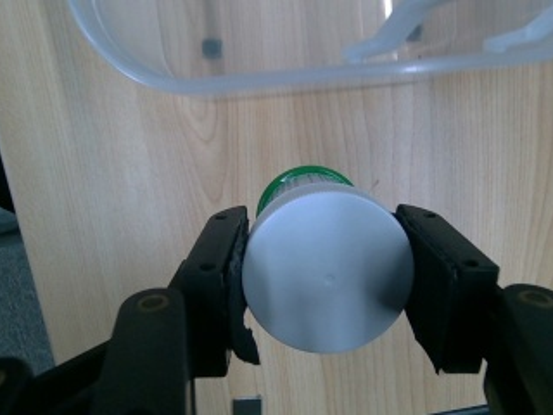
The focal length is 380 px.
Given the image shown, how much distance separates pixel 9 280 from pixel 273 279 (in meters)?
1.093

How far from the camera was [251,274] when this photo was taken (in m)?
0.084

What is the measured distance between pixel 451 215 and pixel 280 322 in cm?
20.1

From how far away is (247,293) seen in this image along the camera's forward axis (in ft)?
0.279

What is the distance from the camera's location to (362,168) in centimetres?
23.7

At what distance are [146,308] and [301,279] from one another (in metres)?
0.034

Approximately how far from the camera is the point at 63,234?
0.233m

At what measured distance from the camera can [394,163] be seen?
23.8 cm

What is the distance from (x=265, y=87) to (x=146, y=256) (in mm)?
128

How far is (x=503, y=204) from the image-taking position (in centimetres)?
24.9

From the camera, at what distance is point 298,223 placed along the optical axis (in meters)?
0.082

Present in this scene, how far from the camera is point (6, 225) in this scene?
35.2cm

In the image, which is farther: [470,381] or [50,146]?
[470,381]

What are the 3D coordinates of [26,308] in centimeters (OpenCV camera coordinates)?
(-62.7, 25.4, 96.3)

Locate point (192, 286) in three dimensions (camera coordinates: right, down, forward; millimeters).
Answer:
(-16, 15, 71)

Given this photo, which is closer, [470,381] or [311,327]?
[311,327]

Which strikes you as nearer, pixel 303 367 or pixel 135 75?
pixel 135 75

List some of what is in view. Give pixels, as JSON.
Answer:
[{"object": "green cap", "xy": [291, 177]}]
